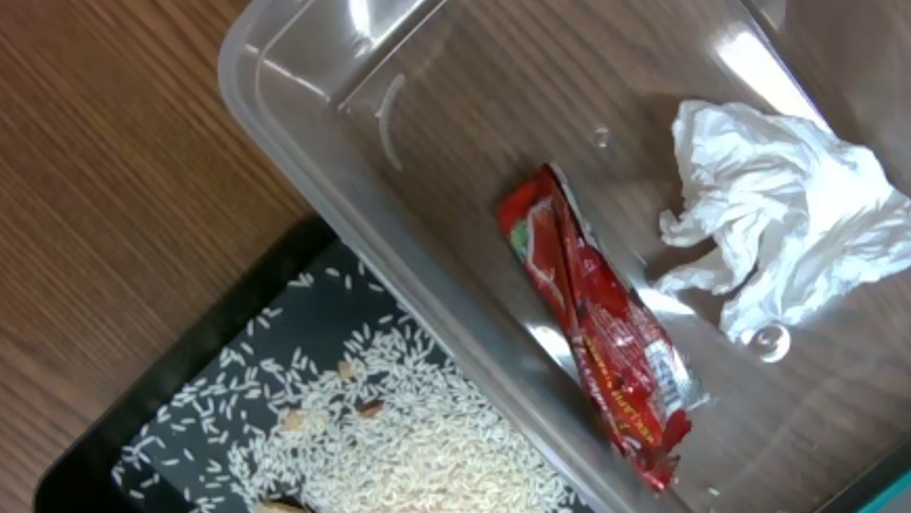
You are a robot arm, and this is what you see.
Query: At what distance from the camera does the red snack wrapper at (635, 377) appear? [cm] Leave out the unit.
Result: 28.7
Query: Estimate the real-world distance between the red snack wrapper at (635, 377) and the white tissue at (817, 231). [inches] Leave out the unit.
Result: 3.6
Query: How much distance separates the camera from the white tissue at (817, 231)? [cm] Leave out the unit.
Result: 26.4
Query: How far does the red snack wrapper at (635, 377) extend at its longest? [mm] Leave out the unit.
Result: 129
